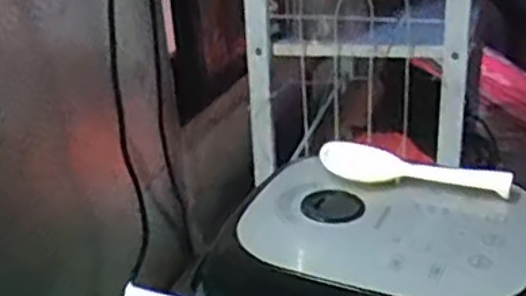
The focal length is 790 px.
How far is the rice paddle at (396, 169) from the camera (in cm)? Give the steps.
Edges: (318, 156), (511, 193)
True size ≈ 20.3 cm
Size in pixels = √((511 - 318)² + (193 - 156)²) = 197 px
Distance from the camera = focal length · true size / size in pixels = 790 · 20.3 / 197 = 81.4 cm
